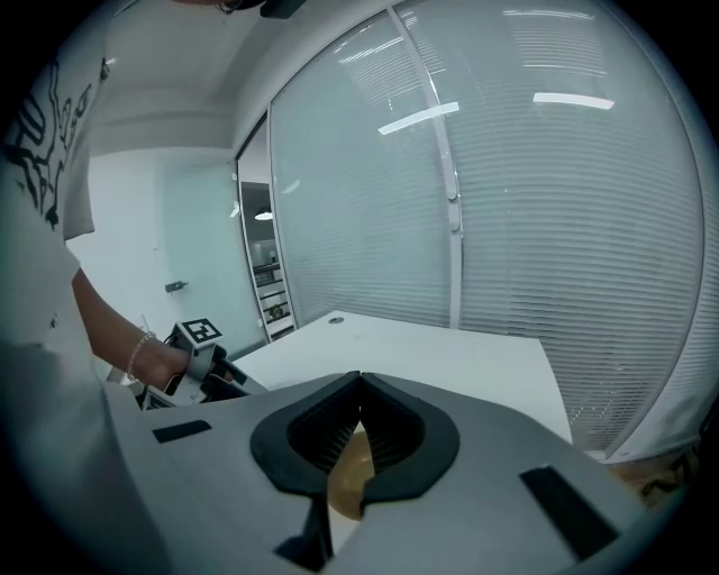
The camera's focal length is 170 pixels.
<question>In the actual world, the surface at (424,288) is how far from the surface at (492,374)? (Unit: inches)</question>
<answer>~15.4 inches</answer>
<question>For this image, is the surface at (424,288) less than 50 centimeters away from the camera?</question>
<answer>No</answer>
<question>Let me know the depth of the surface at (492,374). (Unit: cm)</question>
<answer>~28.4 centimeters</answer>
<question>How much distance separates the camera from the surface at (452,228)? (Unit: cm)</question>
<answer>~50.5 centimeters</answer>
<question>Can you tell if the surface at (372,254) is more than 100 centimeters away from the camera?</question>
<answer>No</answer>
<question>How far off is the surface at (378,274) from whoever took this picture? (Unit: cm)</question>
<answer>~74.0 centimeters</answer>
